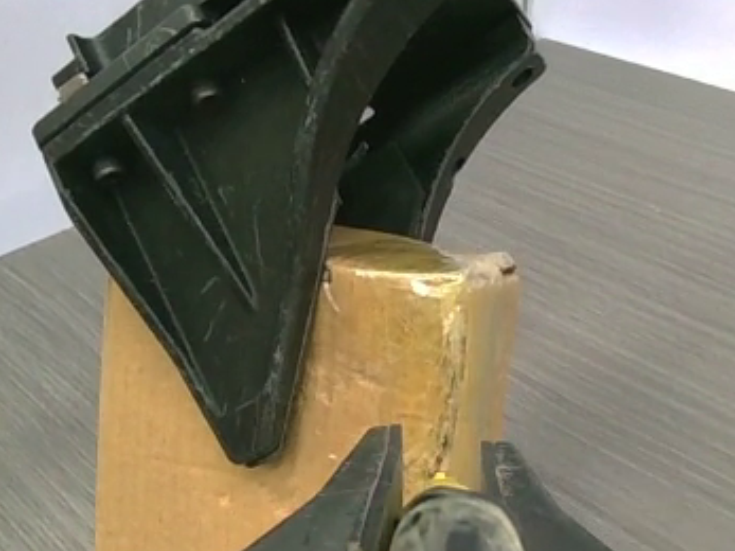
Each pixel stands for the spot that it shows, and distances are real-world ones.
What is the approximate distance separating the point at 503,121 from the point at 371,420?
54.0cm

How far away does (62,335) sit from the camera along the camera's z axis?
0.483m

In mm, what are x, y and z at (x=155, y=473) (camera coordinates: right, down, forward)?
(-51, 48, 203)

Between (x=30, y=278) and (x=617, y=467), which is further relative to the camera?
(x=30, y=278)

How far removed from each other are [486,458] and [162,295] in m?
0.088

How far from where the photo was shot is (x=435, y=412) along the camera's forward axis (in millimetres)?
175

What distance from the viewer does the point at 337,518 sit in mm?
102

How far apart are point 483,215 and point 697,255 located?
0.143 m

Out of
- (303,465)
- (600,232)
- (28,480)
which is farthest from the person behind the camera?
(600,232)

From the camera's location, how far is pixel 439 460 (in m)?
0.174

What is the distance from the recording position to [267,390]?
0.181 m

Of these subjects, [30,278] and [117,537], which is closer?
[117,537]

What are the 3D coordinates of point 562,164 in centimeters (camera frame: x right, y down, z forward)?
(14.5, -8.2, 61.5)

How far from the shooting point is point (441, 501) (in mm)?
100

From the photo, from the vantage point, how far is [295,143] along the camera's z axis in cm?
17.6

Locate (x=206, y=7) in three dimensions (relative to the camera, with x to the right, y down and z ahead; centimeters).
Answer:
(-3.3, -5.5, 18.3)

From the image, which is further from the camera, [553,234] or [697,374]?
[553,234]

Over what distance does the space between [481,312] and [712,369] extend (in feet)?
0.913

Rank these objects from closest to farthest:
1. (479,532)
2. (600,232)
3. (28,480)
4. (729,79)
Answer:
(479,532), (28,480), (600,232), (729,79)

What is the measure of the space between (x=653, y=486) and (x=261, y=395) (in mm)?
236

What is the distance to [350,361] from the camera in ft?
0.599

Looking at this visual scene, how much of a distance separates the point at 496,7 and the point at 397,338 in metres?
0.093

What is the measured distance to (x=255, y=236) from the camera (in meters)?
0.180
